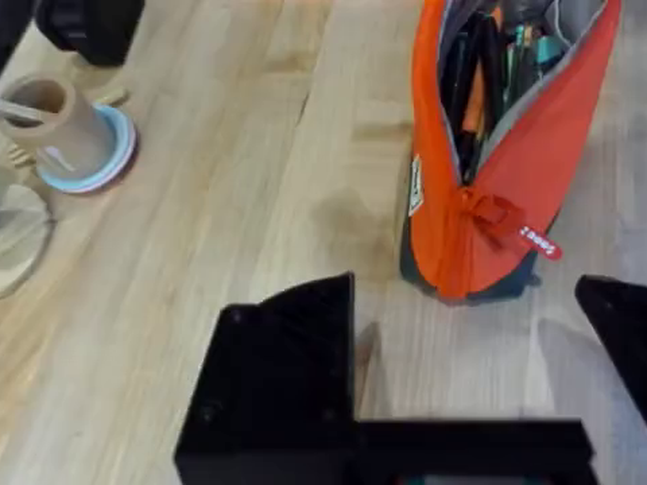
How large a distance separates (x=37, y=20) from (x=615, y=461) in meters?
0.527

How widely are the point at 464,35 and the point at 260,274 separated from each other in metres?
0.214

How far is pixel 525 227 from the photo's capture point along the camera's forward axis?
238 mm

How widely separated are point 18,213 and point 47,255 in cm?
4.6

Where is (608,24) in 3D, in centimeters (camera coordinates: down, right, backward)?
(-10.9, 14.3, -23.8)

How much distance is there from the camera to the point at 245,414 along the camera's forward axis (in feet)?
0.388

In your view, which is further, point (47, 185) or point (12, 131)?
point (47, 185)

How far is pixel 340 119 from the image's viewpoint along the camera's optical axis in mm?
378

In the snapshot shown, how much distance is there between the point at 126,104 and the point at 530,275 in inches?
14.16

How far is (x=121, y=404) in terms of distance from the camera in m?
0.326

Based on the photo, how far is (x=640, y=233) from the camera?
289 mm

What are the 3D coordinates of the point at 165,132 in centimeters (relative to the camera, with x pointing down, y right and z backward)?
(-9.0, -13.0, -41.5)

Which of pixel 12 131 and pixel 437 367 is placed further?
pixel 12 131

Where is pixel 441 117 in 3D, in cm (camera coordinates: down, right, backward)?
(-6.2, 5.9, -24.2)

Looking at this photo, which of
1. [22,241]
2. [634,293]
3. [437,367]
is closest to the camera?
[634,293]

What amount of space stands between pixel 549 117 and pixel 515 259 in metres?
0.076

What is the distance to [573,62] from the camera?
235mm

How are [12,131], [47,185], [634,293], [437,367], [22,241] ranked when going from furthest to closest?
1. [47,185]
2. [22,241]
3. [12,131]
4. [437,367]
5. [634,293]

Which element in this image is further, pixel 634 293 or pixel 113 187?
pixel 113 187

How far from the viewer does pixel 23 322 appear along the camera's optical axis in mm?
371

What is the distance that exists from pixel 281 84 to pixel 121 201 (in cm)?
15.7

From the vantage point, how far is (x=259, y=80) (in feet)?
1.358

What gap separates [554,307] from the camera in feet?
0.934
